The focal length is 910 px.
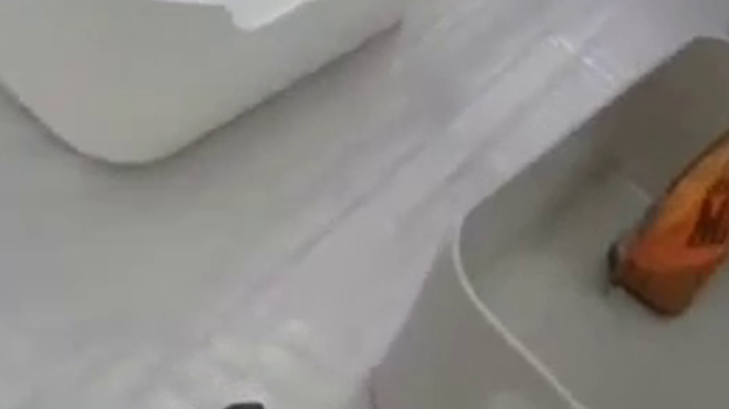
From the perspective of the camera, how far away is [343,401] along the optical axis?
0.931ft

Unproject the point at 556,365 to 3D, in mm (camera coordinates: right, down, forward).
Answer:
(70, 58, 319)

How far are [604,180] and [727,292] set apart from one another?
0.237 feet

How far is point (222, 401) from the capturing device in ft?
0.89

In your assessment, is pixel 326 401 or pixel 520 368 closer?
pixel 520 368

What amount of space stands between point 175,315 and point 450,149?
13.8 cm

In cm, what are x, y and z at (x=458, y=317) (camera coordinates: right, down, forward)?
(2.4, 2.9, 22.6)

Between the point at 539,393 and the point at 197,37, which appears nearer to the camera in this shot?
the point at 539,393

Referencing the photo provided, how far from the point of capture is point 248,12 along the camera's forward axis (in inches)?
14.67

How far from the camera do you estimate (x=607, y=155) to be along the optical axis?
375mm

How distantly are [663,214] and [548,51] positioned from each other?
141 millimetres

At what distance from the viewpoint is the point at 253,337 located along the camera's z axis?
0.942 ft

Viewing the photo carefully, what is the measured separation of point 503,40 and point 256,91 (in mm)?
156

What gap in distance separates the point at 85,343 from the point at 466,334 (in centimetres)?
11.3

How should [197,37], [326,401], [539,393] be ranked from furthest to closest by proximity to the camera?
[326,401] > [197,37] > [539,393]

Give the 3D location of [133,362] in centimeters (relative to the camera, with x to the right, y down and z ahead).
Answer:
(-6.6, 4.6, 26.9)

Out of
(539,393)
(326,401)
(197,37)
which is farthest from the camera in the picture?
(326,401)

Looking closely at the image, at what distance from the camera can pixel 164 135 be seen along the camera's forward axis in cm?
29.2

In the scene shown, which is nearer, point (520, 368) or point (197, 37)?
point (520, 368)

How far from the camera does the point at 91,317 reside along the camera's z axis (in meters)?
0.27

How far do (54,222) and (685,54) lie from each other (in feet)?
0.73

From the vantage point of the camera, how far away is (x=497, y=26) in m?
0.43

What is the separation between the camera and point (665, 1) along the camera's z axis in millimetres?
501
